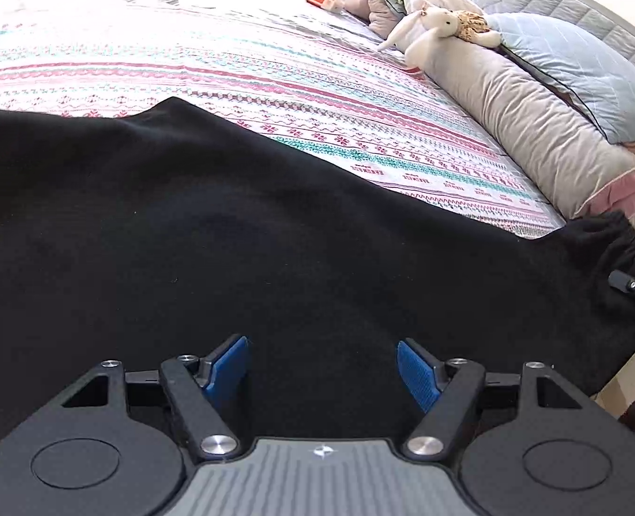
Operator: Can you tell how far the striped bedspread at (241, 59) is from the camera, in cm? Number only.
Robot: 43.1
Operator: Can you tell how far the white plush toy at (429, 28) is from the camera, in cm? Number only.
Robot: 74.5
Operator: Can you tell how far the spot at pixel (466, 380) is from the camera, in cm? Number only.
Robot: 8.5
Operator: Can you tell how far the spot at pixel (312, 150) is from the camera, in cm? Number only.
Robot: 33.2
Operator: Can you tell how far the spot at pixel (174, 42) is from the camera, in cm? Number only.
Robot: 40.0
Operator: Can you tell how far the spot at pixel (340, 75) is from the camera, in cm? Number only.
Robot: 54.4
